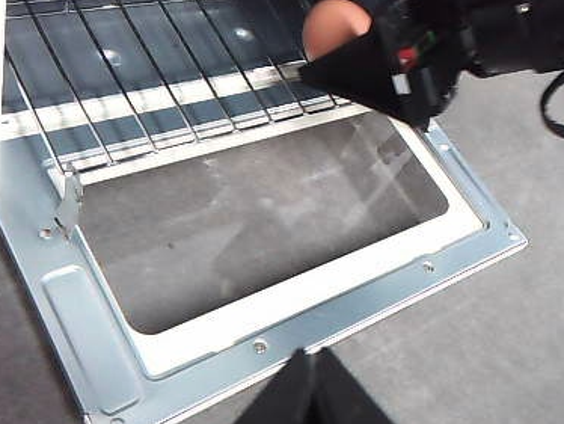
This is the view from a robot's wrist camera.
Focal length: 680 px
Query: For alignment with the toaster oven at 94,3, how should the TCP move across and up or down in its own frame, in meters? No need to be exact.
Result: The gripper should go 0.14 m left and 0.04 m up.
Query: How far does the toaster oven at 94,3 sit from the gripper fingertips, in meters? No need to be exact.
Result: The gap is 0.39 m.
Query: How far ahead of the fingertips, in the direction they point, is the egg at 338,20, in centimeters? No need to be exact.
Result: Around 31 cm to go.
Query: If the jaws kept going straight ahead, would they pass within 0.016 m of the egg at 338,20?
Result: no
